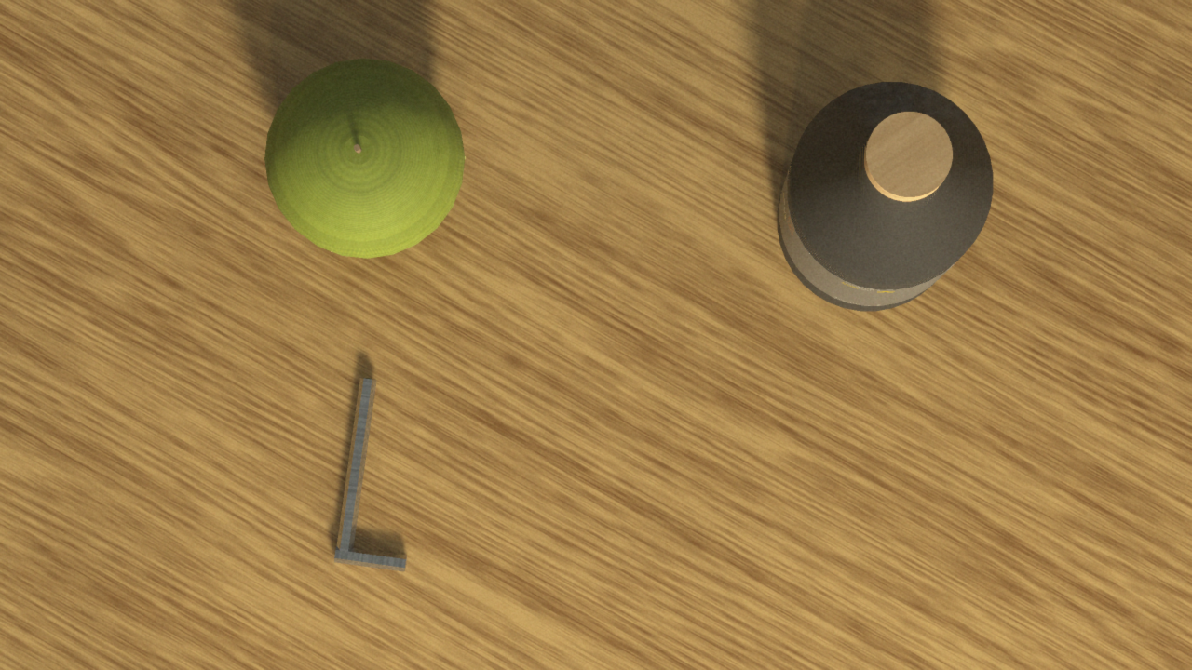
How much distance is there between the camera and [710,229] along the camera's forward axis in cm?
179.4

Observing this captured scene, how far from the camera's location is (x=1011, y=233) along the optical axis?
5.881ft

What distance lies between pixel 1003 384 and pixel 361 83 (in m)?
0.296

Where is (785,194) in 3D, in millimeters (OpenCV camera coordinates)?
(73, -55, 1668)

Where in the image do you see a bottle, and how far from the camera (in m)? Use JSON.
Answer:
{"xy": [883, 195], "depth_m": 1.519}

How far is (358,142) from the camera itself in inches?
67.84

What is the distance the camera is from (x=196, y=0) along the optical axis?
180.3 cm

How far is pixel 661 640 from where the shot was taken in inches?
70.33

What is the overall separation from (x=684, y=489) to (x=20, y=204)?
0.991 feet

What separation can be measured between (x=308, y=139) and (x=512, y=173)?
107 millimetres

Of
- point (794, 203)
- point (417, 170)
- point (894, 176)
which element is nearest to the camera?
point (894, 176)

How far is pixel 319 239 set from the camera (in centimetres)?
174.5

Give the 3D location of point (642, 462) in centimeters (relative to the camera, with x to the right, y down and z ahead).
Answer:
(1.9, 5.3, 179.0)

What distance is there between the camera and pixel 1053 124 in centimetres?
179.4

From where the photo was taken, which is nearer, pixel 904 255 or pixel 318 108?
pixel 904 255

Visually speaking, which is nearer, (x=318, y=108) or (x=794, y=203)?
(x=794, y=203)

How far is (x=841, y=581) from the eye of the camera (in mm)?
1786

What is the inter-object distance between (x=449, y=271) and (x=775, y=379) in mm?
143
